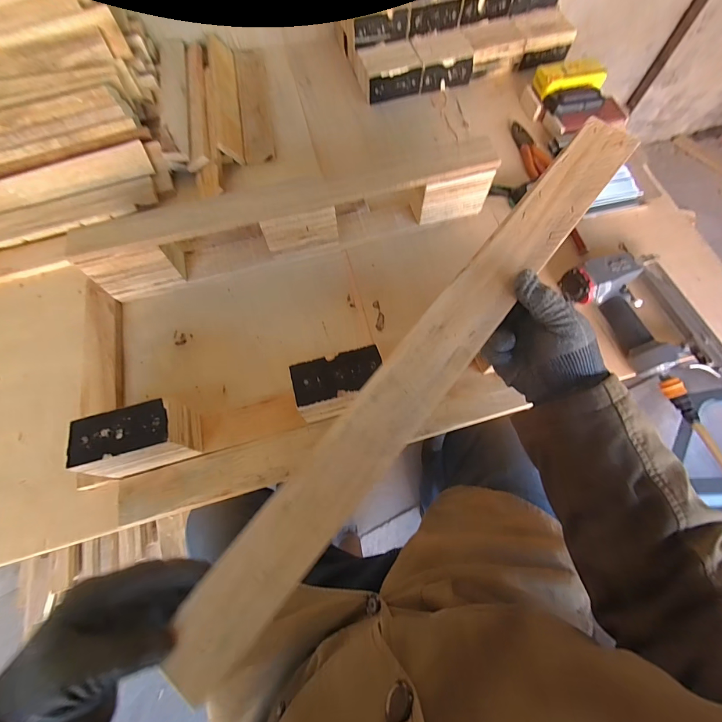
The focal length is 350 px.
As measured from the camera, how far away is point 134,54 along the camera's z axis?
2.285 feet

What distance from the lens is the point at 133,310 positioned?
1.931 ft

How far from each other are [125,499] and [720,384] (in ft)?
5.193

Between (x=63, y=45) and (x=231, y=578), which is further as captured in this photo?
(x=63, y=45)

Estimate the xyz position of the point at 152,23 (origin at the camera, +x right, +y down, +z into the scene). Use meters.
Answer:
(-0.446, -0.723, 0.745)

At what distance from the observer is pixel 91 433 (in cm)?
41.0

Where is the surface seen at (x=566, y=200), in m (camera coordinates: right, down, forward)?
(0.208, -0.163, 0.352)

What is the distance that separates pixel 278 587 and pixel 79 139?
0.840m

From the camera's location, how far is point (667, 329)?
0.540 meters

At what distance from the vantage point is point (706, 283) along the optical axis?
0.593 m

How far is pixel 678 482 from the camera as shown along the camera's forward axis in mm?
286

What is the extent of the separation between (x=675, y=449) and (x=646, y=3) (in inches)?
49.05

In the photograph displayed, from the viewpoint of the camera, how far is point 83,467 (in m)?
0.406

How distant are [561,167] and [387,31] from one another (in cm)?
61.8

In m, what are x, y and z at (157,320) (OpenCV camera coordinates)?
(-0.341, -0.069, 0.583)

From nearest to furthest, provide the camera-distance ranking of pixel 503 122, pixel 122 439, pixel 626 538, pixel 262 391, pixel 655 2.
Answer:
pixel 626 538
pixel 122 439
pixel 262 391
pixel 503 122
pixel 655 2

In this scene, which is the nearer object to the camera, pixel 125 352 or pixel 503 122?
pixel 125 352

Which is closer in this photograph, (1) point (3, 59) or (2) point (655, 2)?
(1) point (3, 59)

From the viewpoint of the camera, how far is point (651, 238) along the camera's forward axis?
0.628 m

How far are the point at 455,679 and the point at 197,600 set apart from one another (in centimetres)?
20.0

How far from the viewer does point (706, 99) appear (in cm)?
130.1

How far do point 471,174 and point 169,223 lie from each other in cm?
47.0

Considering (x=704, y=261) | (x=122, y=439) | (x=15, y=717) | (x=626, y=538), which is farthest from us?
(x=704, y=261)
